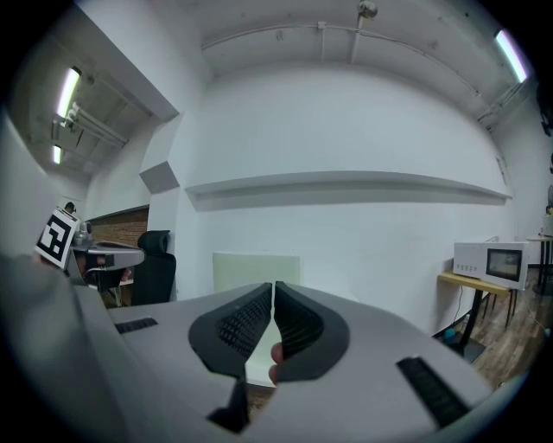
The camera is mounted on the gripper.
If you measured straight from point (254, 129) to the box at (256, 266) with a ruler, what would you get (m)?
roughly 0.919 meters
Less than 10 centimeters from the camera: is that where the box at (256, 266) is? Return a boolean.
False
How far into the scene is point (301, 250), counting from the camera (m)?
Roughly 0.805 meters.
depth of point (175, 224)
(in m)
Somewhere near 0.757 meters.
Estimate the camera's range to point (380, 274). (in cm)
Looks like 70.4 centimeters.
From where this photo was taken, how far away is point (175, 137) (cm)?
About 72.0 centimeters from the camera.
